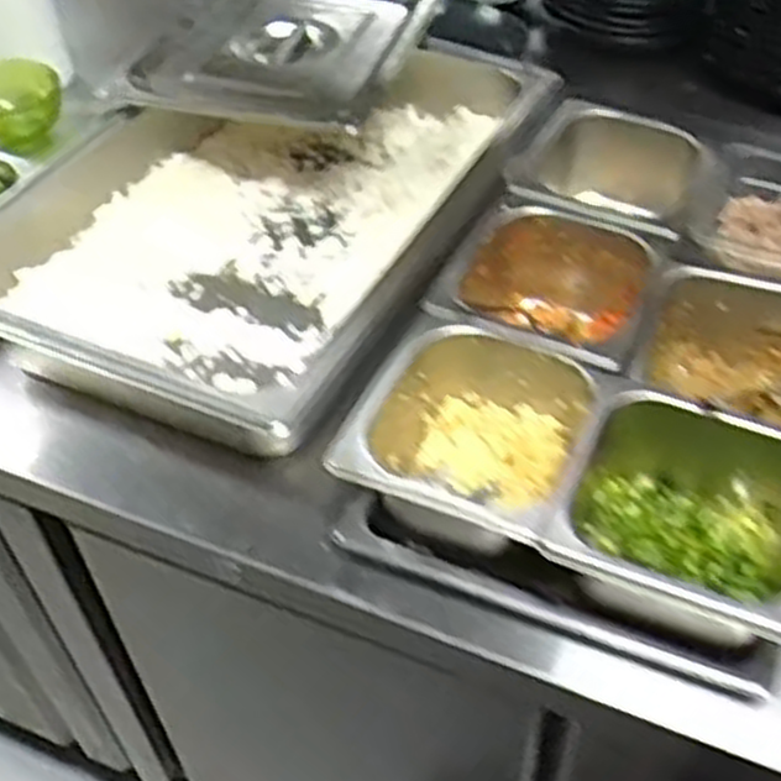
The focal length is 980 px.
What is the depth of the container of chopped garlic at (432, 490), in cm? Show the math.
Edges: (344, 421), (546, 516)
Real size ≈ 16.3 cm
Size in pixels = sqrt((546 - 344)^2 + (516 - 421)^2) = 223 px
Distance from the camera = focal length * real size / size in pixels = 980 * 16.3 / 223 = 71.6 cm
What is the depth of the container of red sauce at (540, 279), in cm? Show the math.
Edges: (454, 254), (642, 315)
Real size ≈ 16.6 cm
Size in pixels = sqrt((642 - 454)^2 + (315 - 254)^2) = 198 px
Distance from the camera = focal length * real size / size in pixels = 980 * 16.6 / 198 = 82.2 cm
